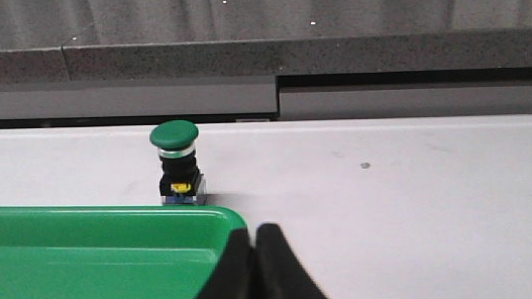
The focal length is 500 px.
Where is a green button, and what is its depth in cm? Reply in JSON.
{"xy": [176, 134], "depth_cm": 38.3}
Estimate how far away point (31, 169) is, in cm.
50.7
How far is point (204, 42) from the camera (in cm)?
51.1
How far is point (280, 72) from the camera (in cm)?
51.6
